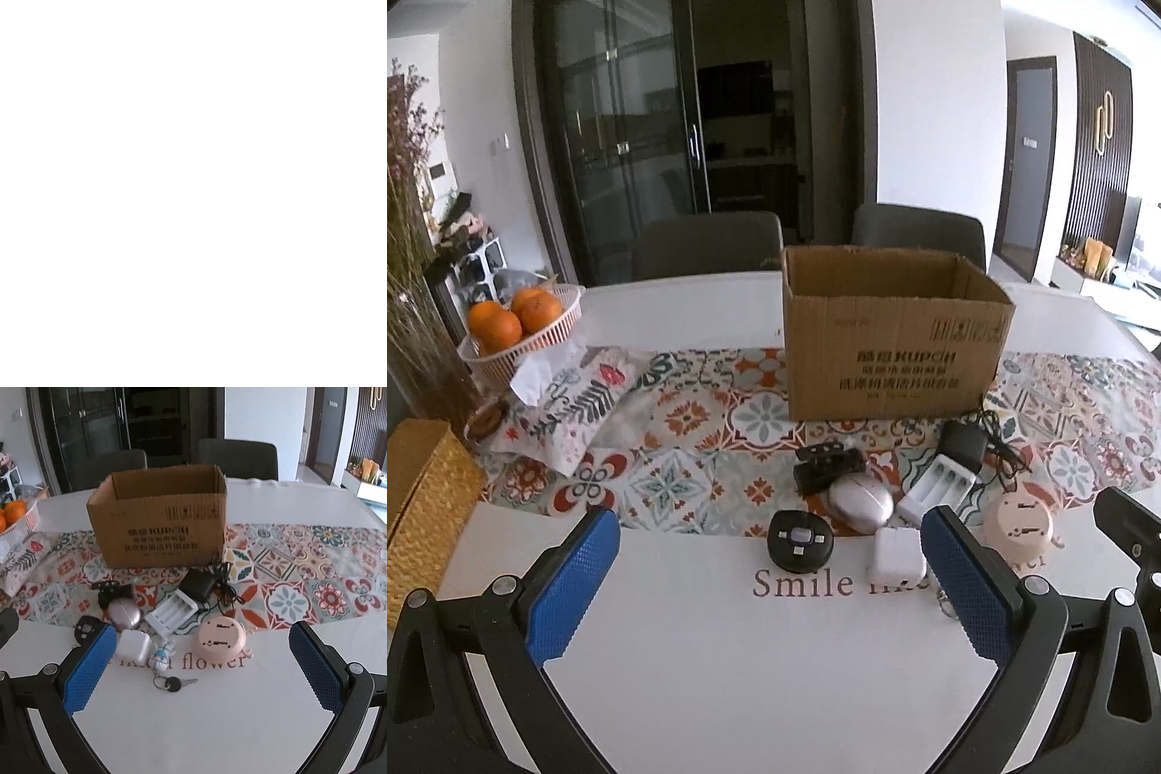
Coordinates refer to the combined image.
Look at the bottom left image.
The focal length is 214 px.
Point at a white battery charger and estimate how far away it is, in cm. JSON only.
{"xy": [171, 613], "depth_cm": 32.4}
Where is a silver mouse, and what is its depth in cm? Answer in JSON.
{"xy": [124, 615], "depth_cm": 30.0}
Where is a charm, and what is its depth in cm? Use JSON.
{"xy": [161, 660], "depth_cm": 25.4}
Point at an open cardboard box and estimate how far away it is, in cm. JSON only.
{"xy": [161, 529], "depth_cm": 33.7}
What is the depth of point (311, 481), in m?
2.64
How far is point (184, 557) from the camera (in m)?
0.38
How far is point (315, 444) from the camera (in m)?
2.91
